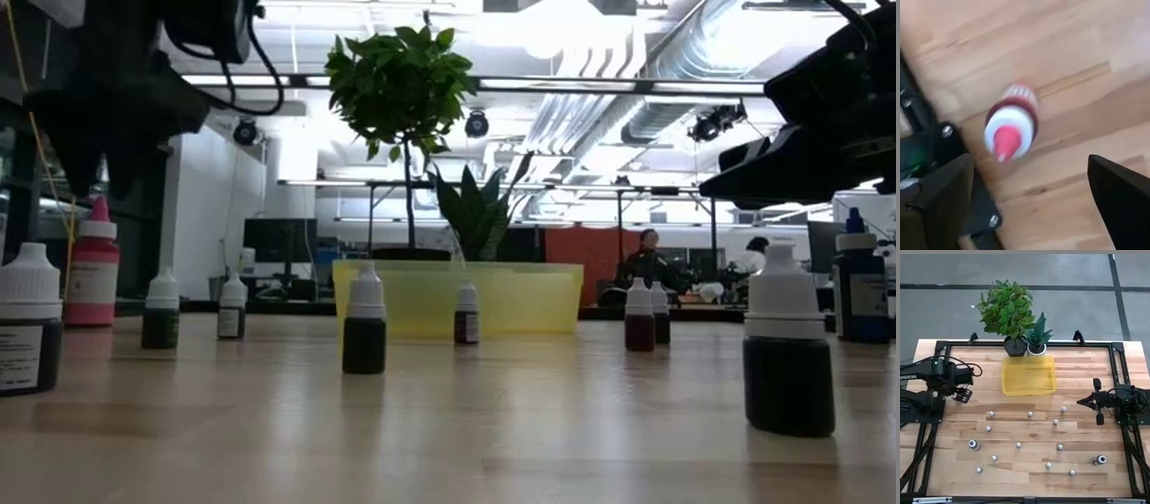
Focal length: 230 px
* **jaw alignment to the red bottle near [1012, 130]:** 11 millimetres left; 12 millimetres up.
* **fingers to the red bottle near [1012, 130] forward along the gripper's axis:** 18 millimetres.
